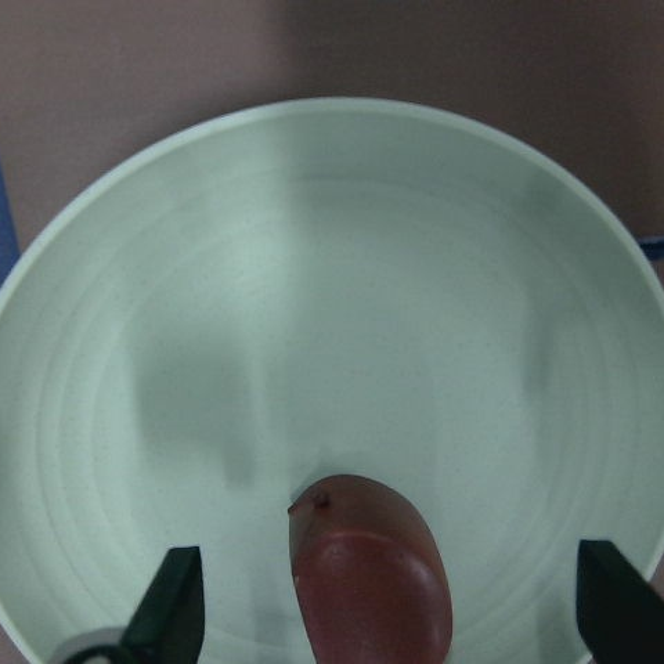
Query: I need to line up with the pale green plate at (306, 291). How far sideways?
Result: 21 mm to the left
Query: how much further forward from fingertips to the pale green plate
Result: Roughly 29 mm
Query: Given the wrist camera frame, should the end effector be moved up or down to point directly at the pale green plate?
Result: Up
